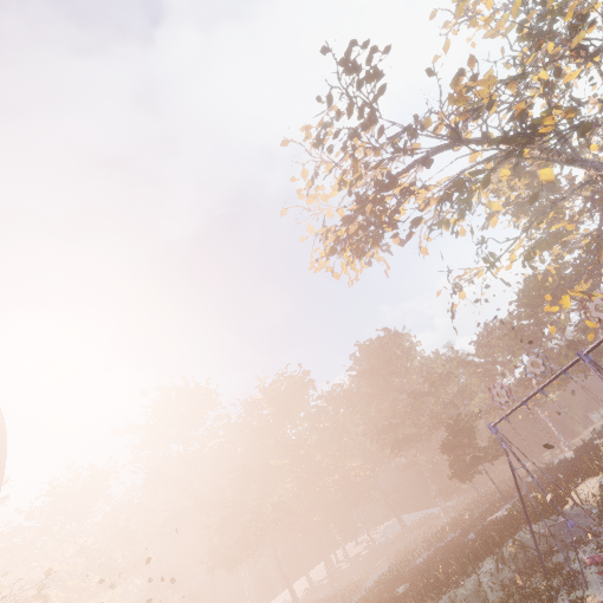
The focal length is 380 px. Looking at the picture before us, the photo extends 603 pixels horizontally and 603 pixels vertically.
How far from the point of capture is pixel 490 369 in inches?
2274

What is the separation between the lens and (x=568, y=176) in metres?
13.3

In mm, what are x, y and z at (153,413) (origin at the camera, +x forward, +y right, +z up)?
(68391, -25432, -19285)

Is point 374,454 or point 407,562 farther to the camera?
point 374,454

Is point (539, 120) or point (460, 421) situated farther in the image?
point (460, 421)

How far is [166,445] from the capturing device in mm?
68772

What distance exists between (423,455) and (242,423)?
34798 mm

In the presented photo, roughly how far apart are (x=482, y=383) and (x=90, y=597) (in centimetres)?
5981

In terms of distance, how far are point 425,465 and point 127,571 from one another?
173ft

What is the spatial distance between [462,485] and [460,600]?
43.1 meters

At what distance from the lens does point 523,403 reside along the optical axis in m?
15.5

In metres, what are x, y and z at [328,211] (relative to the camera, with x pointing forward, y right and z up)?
(25.66, 1.94, 6.24)

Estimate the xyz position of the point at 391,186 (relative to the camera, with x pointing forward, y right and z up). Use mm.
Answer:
(23606, 5882, 7404)

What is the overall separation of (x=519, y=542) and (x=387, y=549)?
199ft

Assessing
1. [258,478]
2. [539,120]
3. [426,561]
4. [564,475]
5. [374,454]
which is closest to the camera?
[539,120]

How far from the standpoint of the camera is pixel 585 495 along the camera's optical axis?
67.7 feet

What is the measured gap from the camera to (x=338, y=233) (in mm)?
27660

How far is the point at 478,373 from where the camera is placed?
58385 mm

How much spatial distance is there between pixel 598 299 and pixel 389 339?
4620 centimetres

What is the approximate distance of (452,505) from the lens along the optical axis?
76527 millimetres

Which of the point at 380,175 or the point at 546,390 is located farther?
the point at 546,390

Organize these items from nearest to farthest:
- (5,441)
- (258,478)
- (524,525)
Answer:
(5,441) → (524,525) → (258,478)

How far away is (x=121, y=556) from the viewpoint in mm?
52006
